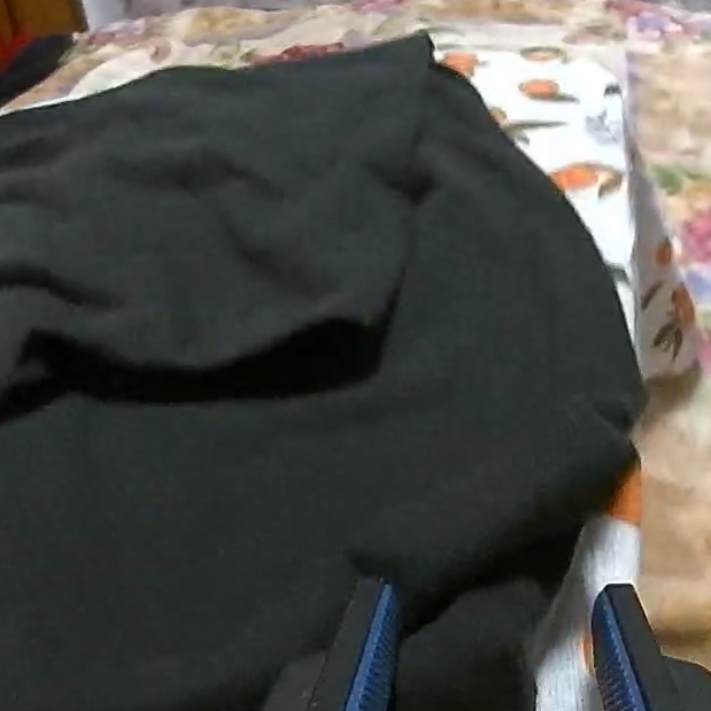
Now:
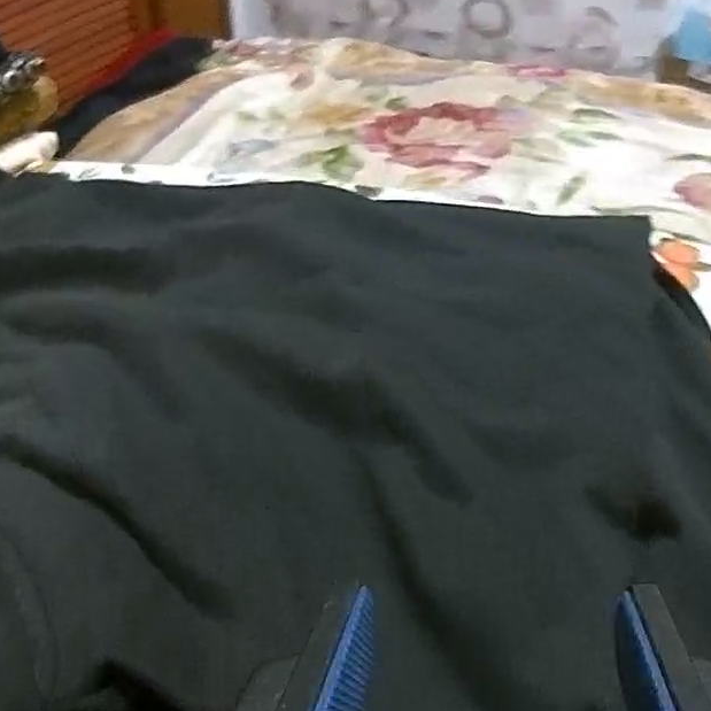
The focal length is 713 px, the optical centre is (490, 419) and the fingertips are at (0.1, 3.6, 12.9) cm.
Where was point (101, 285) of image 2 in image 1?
[11, 168]
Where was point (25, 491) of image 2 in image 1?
out of view
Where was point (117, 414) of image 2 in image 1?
[33, 230]
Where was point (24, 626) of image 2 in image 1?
out of view
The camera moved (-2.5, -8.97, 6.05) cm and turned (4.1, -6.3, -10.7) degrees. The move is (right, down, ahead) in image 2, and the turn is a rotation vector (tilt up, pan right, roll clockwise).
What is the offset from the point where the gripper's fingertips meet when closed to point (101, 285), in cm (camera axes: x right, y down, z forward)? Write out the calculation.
Match in image 1: (11, 168)
Lens distortion: too large to triangulate
Estimated depth ≈ 26.3 cm
Right of the camera ≈ -16.3 cm
Down from the camera ≈ -5.6 cm
Offset = (right, down, depth) - fingertips = (-16.3, -5.6, 26.3) - (0.1, 3.6, 12.9) = (-16.4, -9.2, 13.4) cm
Is that point where the fingertips would close? no
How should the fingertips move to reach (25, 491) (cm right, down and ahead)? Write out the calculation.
Match in image 1: out of view, so can't triangulate
Estimated depth ≈ 19.0 cm
Right of the camera ≈ -14.7 cm
Down from the camera ≈ 2.3 cm
Offset = (right, down, depth) - fingertips = (-14.7, 2.3, 19.0) - (0.1, 3.6, 12.9) = (-14.8, -1.3, 6.1) cm
Is that point where the fingertips would close? no
